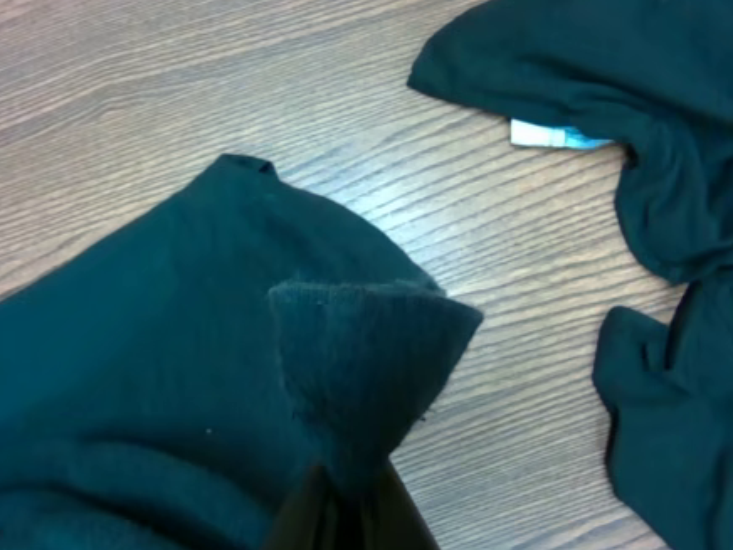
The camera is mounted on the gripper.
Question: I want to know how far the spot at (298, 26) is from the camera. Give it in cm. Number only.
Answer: 39.8

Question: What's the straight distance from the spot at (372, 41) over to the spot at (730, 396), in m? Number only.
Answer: 0.327

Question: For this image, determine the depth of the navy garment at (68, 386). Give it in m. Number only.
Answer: 0.353

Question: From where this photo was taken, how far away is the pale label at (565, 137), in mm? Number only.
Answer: 364

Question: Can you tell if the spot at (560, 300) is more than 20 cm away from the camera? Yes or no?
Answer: yes

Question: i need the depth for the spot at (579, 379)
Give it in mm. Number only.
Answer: 355

